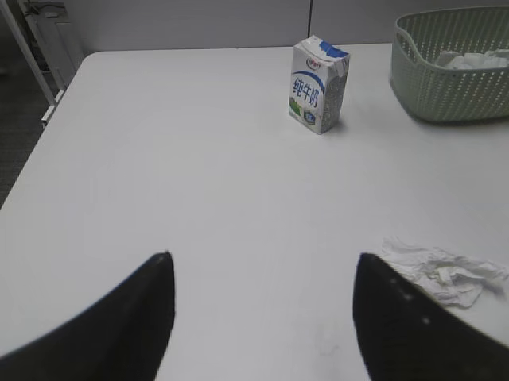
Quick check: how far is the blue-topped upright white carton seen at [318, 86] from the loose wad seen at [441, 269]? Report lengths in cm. Approx. 24.4 centimetres.
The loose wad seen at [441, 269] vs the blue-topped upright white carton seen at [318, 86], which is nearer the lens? The loose wad.
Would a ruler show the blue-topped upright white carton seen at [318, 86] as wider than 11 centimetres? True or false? False.
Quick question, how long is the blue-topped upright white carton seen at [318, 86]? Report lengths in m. Approx. 0.114 metres.
